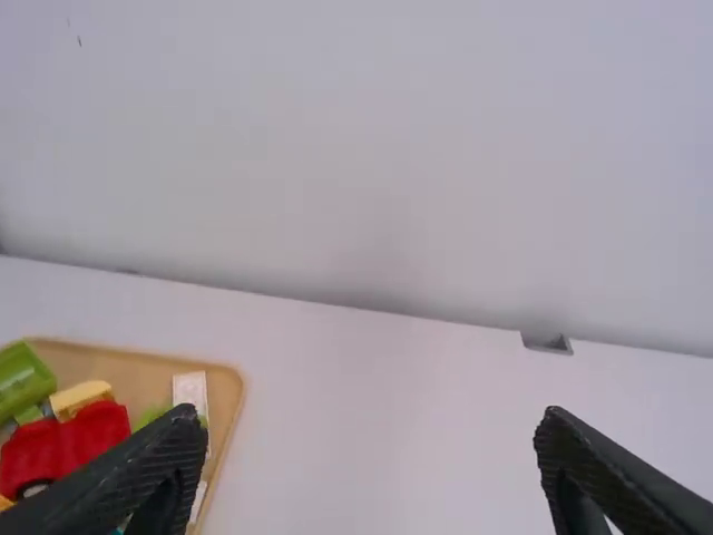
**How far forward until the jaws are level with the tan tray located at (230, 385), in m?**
0.291 metres

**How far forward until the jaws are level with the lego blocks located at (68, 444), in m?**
0.195 metres

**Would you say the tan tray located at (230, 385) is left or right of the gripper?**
Left

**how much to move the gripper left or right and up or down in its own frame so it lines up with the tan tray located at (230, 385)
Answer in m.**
Left: 0.145 metres / down: 0.238 metres

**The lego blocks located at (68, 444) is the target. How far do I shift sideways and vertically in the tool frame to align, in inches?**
Left: 10.0 inches / down: 8.7 inches

